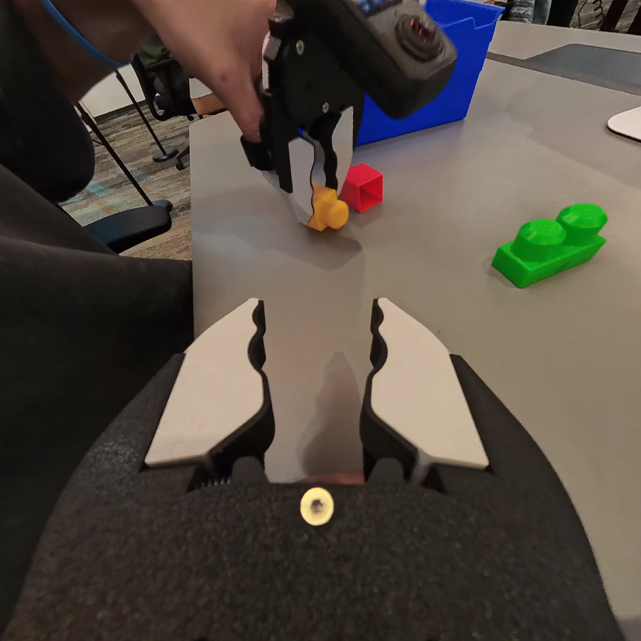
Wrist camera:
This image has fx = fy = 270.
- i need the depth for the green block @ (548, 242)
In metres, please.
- 0.181 metres
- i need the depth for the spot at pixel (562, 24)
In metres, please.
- 0.989 metres
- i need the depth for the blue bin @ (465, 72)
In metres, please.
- 0.333 metres
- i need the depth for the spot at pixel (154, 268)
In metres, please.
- 0.260 metres
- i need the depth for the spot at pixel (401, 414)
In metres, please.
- 0.071 metres
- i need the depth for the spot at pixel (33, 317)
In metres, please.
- 0.159 metres
